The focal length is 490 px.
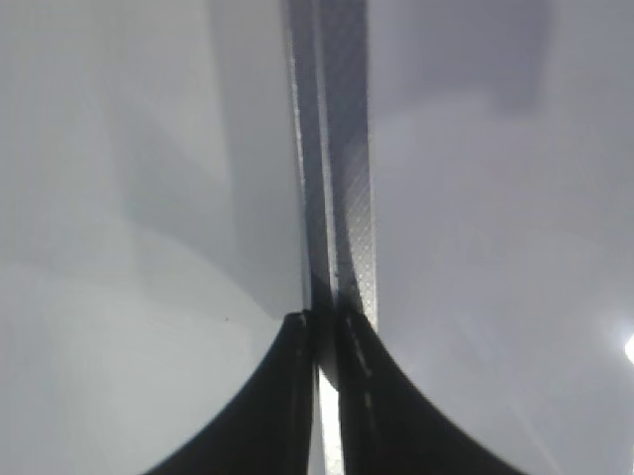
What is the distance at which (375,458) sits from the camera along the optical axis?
0.064 metres

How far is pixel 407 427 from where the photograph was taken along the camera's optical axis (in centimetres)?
7.2

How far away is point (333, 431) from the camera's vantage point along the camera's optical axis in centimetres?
12.5

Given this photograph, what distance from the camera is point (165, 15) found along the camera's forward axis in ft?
0.327

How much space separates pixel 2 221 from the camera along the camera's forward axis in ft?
0.357

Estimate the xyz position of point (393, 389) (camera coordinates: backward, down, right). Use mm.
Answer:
(-83, 29, 13)

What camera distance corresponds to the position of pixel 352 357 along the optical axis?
3.77 inches

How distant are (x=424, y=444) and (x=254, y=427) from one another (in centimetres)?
2.4

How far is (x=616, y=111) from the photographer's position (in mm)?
113

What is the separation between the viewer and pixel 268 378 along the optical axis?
0.087 meters

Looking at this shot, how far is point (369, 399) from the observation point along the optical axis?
0.081 m

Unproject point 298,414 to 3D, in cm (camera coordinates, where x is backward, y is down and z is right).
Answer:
(-7.6, 3.0, -0.3)

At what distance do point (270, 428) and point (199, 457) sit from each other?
0.011 meters

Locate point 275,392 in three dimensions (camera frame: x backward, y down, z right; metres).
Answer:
(-0.082, 0.029, -0.007)
